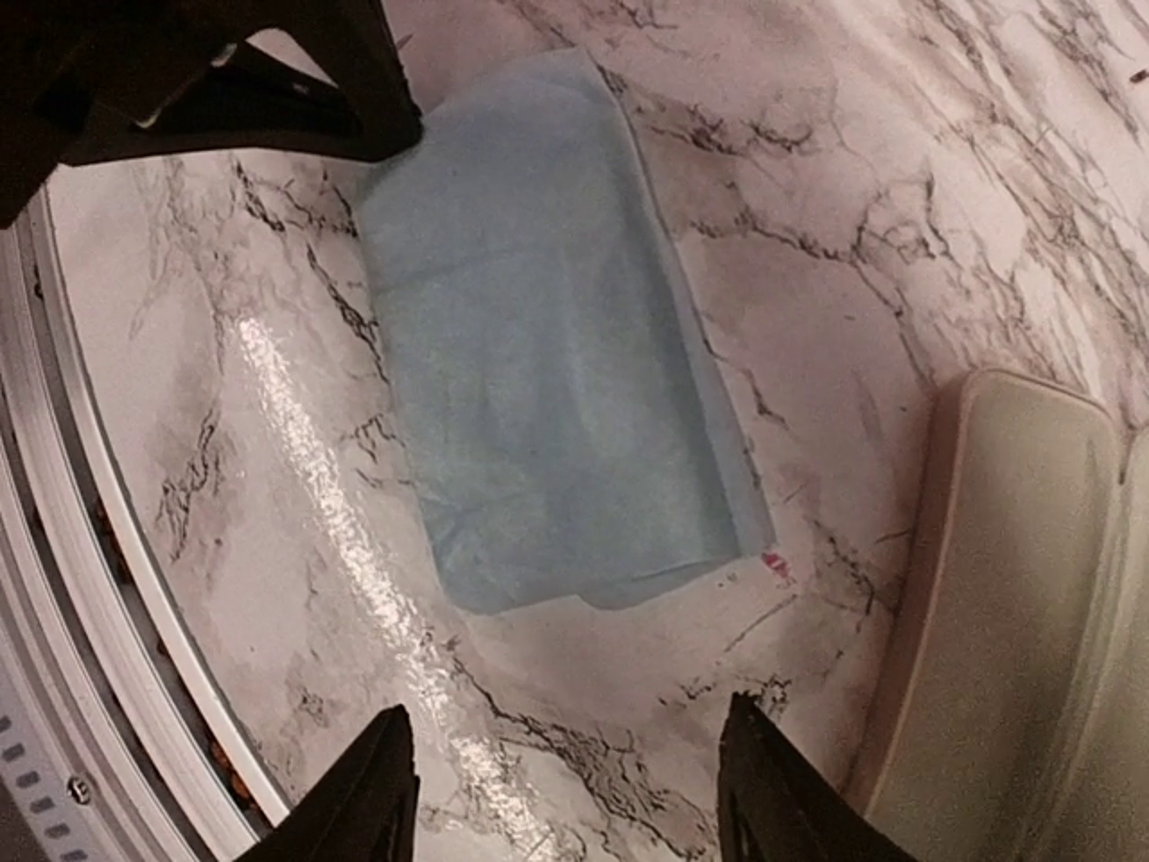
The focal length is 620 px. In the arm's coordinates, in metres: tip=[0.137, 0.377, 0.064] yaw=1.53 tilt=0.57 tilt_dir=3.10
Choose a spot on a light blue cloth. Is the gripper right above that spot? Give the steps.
Light blue cloth: pixel (568, 426)
Where the gripper would land: (563, 665)
Offset right in the image ≈ 0.002 m
Offset up in the image ≈ 0.057 m
Image right, in the arm's axes = (cos(yaw), sin(yaw)) = (cos(1.53), sin(1.53)) = (0.041, 0.999)
Image up, in the arm's axes = (-sin(yaw), cos(yaw)) = (-0.999, 0.041)
Move = offset right × image right + offset up × image up = 0.002 × (0.041, 0.999) + 0.057 × (-0.999, 0.041) = (-0.057, 0.004) m
New position = tip + move = (0.137, 0.377) + (-0.057, 0.004) = (0.080, 0.381) m
Distance to move = √((-0.057)² + 0.004²) = 0.057 m
Lined up (within 0.02 m)? 0.057 ≥ 0.02, so no
